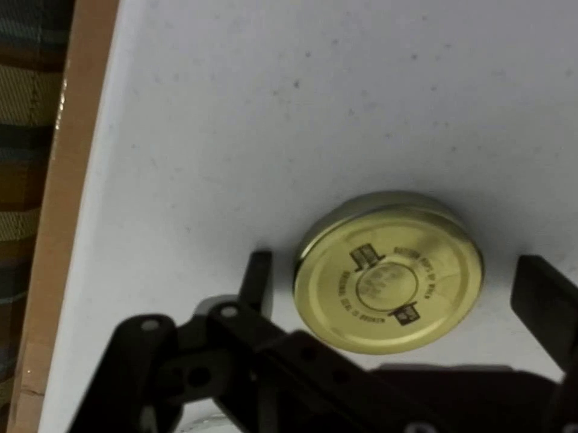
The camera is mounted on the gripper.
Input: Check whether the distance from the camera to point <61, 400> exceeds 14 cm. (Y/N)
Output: Y.
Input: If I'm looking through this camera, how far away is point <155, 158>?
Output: 14.4 cm.
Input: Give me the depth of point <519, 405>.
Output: 8.3 cm.
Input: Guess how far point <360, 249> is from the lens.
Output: 14.9 cm.
